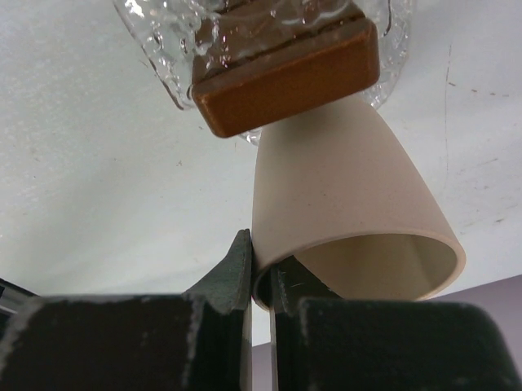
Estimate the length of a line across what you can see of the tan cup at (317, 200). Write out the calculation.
True size ~ 6.7 cm
Edges: (254, 204), (431, 195)
Size in the image = sqrt((431 - 254)**2 + (204 - 195)**2) = 177 px
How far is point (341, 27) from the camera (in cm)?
9.5
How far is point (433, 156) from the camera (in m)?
0.245
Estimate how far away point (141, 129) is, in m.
0.192
